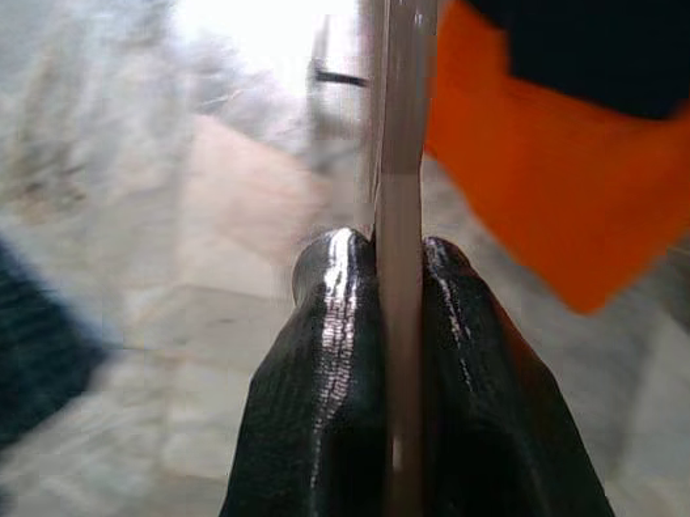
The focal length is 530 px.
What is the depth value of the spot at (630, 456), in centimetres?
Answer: Roughly 81.1 centimetres from the viewpoint.
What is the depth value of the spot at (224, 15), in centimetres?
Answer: Roughly 123.0 centimetres from the viewpoint.
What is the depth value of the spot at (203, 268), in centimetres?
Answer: Roughly 87.5 centimetres from the viewpoint.
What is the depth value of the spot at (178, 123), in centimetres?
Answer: Roughly 102.5 centimetres from the viewpoint.
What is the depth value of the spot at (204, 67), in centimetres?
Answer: Roughly 112.3 centimetres from the viewpoint.
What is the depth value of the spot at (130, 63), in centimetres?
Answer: Roughly 110.4 centimetres from the viewpoint.
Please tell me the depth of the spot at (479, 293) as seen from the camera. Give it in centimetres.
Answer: It's about 7.1 centimetres away.
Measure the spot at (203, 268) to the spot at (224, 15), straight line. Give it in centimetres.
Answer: My estimate is 69.4 centimetres.
